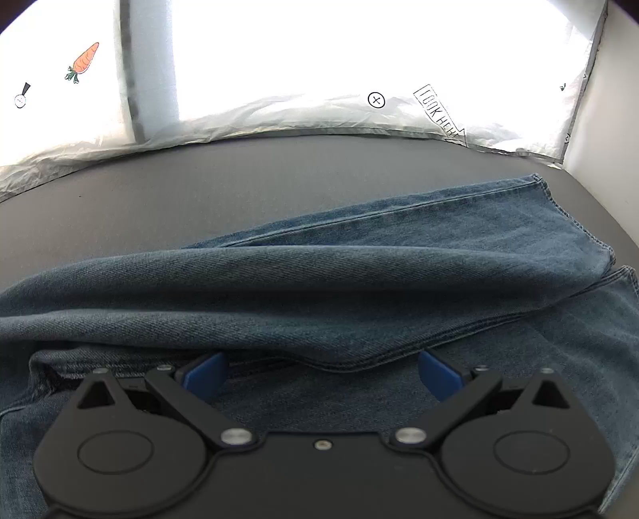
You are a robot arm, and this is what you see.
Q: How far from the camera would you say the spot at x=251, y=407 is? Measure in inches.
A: 5.8 in
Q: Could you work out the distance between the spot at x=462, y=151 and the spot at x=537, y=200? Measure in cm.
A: 15.6 cm
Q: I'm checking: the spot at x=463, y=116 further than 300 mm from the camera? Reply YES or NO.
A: YES
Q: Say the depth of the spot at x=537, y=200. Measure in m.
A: 0.369 m
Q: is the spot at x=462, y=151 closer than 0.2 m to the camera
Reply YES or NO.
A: NO
